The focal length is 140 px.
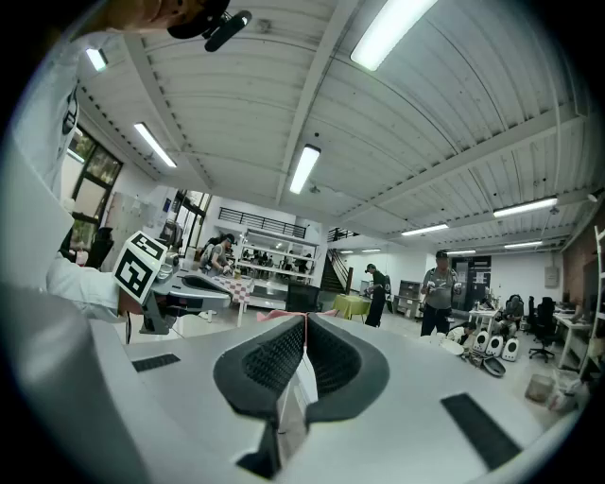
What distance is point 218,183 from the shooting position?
3929 millimetres

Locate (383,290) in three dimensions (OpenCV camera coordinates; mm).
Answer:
(1926, 1173, 3182)

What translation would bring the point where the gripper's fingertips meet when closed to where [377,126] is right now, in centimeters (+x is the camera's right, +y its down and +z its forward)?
(95.2, -157.9, 133.4)

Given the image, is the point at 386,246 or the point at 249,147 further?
the point at 386,246

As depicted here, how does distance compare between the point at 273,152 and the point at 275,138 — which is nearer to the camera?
the point at 275,138

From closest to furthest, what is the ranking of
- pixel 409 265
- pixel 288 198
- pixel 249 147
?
pixel 249 147 → pixel 288 198 → pixel 409 265

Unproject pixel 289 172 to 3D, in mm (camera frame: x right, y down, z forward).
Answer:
(-310, -1431, 2717)

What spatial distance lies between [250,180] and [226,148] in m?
1.16

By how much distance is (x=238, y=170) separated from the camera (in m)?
3.11

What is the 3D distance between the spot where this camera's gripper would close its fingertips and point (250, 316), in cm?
378.1

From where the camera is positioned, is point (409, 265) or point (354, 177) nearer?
point (354, 177)

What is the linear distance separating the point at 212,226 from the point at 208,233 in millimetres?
449

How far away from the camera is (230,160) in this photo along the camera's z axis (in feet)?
8.75

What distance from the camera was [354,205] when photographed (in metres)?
3.77

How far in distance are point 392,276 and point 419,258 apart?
1383 millimetres

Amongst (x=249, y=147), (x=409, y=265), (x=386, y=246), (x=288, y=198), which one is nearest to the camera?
(x=249, y=147)

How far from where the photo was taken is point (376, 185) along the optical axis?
2.68 metres

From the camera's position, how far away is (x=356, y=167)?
233.8 centimetres

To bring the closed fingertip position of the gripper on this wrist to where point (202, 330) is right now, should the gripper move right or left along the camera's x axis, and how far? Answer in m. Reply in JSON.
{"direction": "left", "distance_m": 1.788}

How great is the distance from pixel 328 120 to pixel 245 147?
1656 mm

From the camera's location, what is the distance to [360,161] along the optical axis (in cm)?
215.6

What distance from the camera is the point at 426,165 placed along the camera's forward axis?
174.4 cm

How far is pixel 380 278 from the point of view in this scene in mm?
3299

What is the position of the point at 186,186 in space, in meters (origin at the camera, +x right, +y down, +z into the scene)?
(-3.887, -1.857, 3.737)

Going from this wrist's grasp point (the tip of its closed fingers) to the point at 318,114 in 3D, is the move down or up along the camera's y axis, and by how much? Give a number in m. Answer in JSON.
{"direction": "up", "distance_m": 1.723}

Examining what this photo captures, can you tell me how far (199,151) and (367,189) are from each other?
12.573 feet

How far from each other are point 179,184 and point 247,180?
267.1 centimetres
